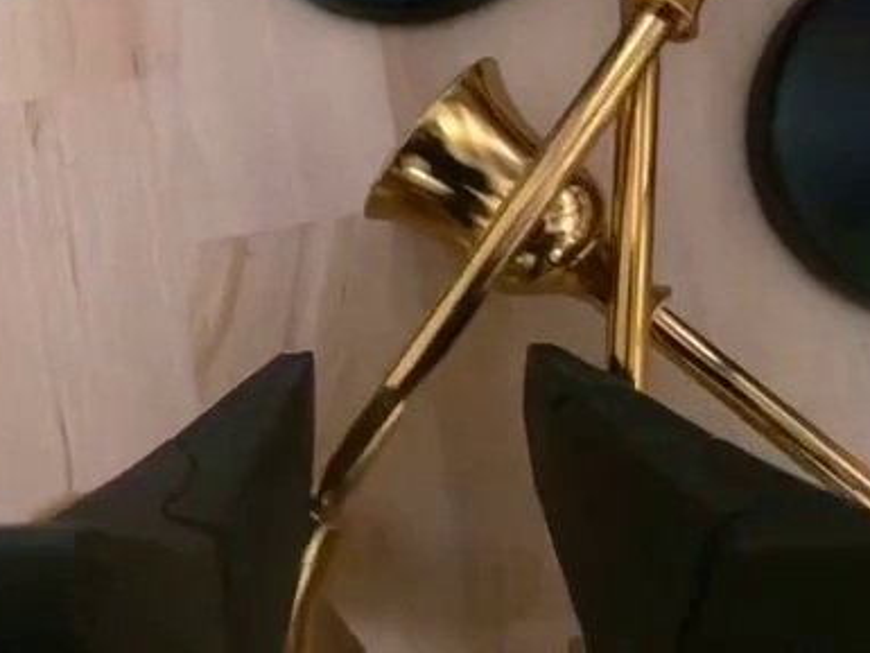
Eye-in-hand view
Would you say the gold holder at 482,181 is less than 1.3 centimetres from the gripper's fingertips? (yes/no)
No.
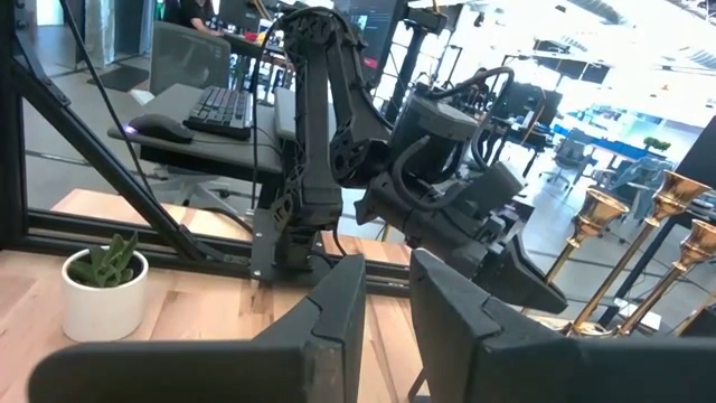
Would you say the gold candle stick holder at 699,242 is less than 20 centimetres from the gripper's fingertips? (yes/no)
No.
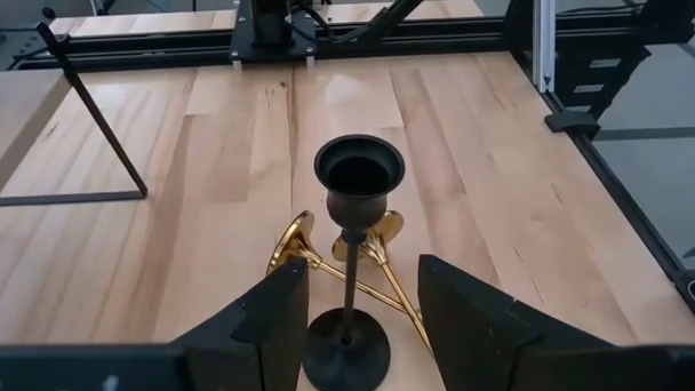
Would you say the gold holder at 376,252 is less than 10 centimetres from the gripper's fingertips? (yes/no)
No.
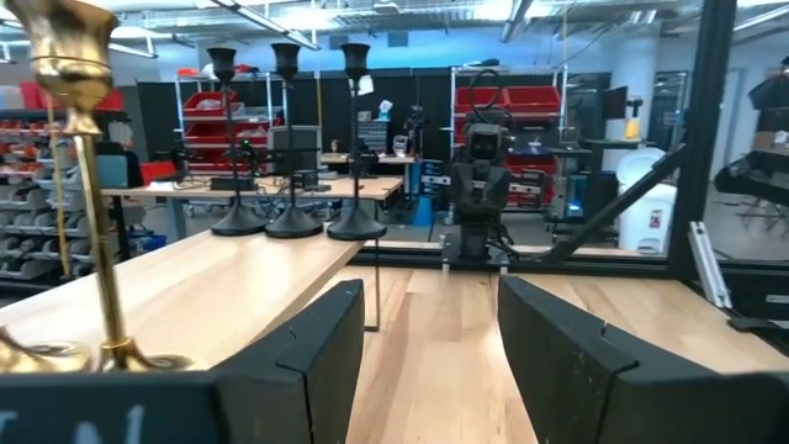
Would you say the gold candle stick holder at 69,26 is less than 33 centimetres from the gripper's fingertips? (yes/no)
Yes.
